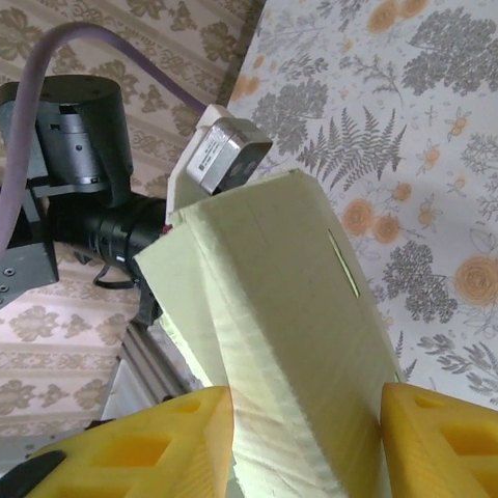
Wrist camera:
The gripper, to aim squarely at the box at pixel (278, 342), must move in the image up.
